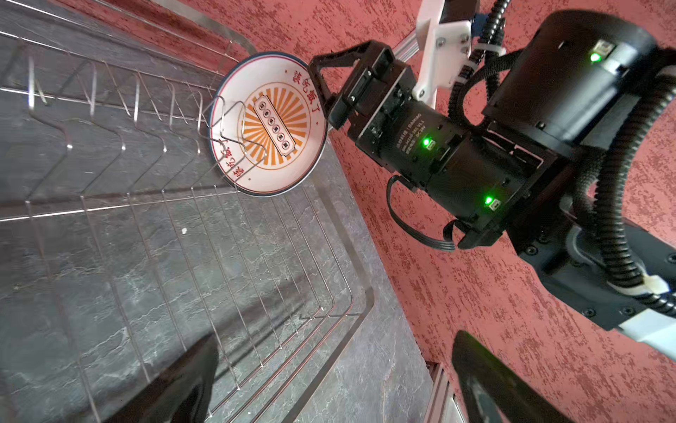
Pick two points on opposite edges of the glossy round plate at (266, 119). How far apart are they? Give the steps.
True size ≈ 17.7 cm
Edges: (245, 60), (286, 190)
Size in the image = √((286 − 245)² + (190 − 60)²) = 136 px
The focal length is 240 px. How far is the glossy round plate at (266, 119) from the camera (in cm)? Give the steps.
Distance = focal length × true size / size in the image = 240 × 17.7 / 136 = 31.2 cm
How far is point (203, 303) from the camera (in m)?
0.26
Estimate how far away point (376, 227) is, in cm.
70.9
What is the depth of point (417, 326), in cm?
65.7
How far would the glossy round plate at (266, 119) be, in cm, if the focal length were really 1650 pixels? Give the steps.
Distance = focal length × true size / size in the image = 1650 × 17.7 / 136 = 214.7 cm
